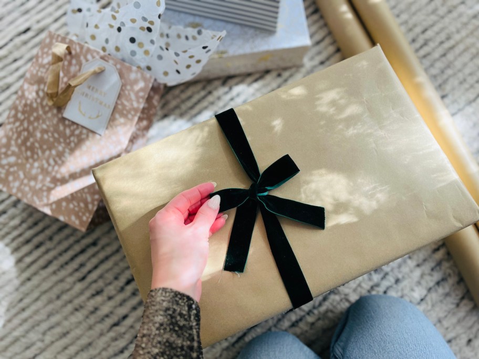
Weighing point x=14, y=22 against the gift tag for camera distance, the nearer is the gift tag.
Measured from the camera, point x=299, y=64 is 0.876 m away.
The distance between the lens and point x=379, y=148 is 0.640 m.
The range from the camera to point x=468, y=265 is 0.801 m.
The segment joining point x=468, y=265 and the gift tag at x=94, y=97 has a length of 0.573 m.
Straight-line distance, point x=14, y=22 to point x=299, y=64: 0.454 m.
